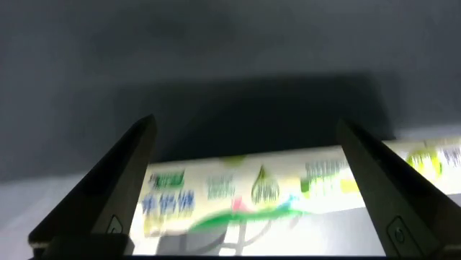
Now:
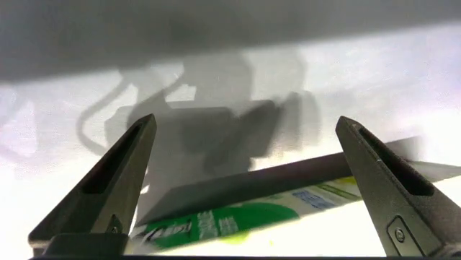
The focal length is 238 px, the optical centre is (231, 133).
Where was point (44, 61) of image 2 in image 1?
[75, 154]
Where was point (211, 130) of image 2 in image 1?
hidden
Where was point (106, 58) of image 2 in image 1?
hidden
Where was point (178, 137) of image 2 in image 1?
hidden
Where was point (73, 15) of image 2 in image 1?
[104, 115]
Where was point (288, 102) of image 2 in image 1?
hidden
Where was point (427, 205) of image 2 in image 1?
on the gripper
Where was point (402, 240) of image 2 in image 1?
on the gripper
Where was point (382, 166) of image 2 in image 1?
on the gripper
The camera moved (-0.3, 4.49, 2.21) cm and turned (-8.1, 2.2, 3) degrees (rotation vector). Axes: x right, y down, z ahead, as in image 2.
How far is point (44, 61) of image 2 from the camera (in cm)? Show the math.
In image 1: (75, 154)
Lens distortion: small
Corrected for the turn = (75, 154) rotated by (8.1, -2.2, -3) degrees = (63, 129)
Disparity in y = 129 − 61 = 68 px
Pixels from centre = 129 − 133 = -4 px
Depth = (focal length × move down − pixels from centre × move ahead) / disparity = (238 × 4.49 − (-4) × 2.21) / 68 = (1068.62 − (-8.84)) / 68 = 1077.46 / 68 = 15.8 cm
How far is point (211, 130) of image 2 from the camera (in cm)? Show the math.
In image 1: hidden, so can't triangulate
Depth ≈ 17.7 cm
